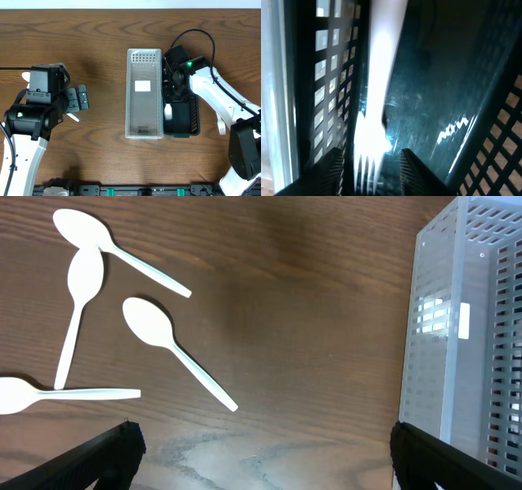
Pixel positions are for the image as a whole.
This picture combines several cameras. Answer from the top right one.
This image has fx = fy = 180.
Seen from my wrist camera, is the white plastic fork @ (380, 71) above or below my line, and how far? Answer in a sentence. That's 1.3 in up, gripper frame.
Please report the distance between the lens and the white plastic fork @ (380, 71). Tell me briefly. Estimated at 5.3 in.
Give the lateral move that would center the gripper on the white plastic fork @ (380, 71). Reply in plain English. Roughly 0.3 in to the right for the white plastic fork @ (380, 71).
